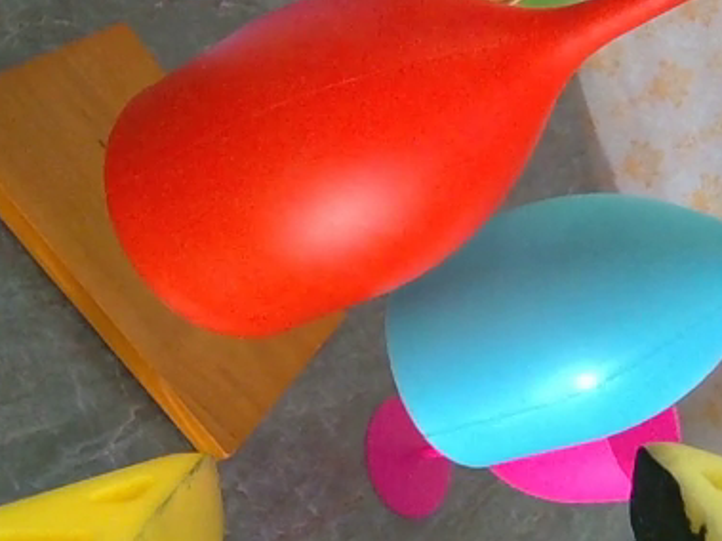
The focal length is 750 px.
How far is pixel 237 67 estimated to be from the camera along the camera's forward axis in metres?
0.169

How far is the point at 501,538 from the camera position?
1.731ft

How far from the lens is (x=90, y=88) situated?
15.30 inches

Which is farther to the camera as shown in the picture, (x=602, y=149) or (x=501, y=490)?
(x=602, y=149)

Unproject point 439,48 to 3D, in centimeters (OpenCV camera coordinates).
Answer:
(1.6, -4.6, 15.2)

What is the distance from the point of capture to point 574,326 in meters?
0.209

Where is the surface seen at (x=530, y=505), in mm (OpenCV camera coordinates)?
(126, 173, 559)

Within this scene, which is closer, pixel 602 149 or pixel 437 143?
pixel 437 143

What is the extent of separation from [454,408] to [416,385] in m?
0.014

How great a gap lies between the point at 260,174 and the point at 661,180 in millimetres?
754

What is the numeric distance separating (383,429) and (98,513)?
1.352 feet

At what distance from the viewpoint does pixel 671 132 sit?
0.812 metres

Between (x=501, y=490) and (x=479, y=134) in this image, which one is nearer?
(x=479, y=134)

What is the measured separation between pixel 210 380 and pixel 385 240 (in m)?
0.241

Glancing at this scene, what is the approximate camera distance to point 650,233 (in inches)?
8.20

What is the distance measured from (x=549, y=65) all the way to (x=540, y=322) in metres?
0.088

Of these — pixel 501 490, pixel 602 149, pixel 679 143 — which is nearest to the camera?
pixel 501 490

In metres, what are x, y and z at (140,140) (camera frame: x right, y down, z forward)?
(-0.053, -0.032, 0.184)

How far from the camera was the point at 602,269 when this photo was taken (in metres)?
0.208

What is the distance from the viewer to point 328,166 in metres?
0.159

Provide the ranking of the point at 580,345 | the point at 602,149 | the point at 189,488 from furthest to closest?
the point at 602,149 > the point at 580,345 > the point at 189,488

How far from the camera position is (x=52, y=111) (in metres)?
0.371

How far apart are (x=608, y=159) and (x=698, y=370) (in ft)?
2.312
